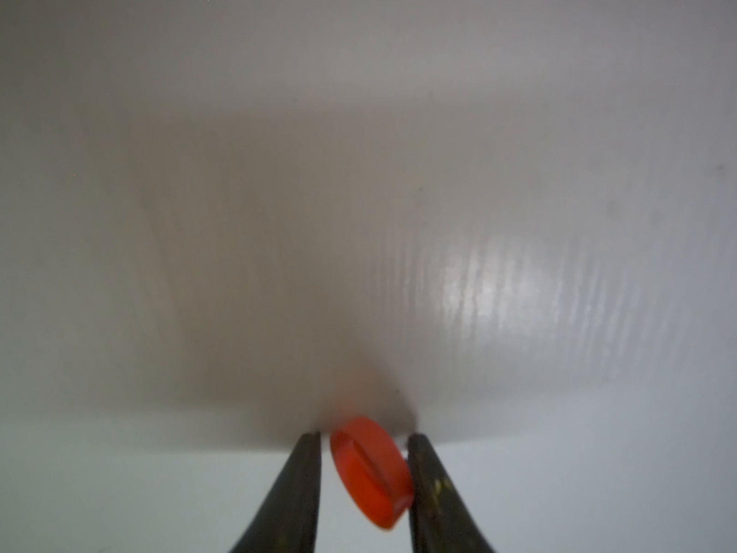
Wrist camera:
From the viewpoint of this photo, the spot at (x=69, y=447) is 95 mm away.
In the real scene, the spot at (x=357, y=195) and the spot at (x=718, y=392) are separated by 116 mm, point to point.
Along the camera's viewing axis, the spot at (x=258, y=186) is 65 mm out.
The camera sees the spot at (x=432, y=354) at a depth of 85 mm.
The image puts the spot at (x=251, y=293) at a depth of 76 mm.
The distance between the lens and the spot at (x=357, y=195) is 66 mm.
